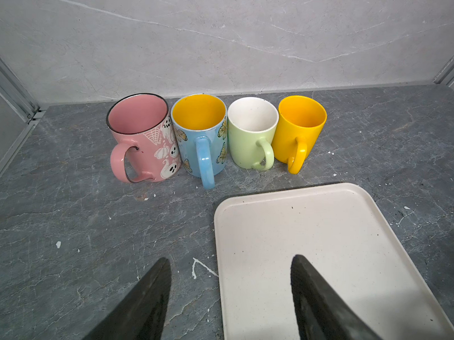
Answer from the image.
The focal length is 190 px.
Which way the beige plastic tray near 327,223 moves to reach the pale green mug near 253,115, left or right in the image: left.
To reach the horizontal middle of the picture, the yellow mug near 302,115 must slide left.
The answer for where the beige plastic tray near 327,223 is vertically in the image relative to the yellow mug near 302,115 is down.
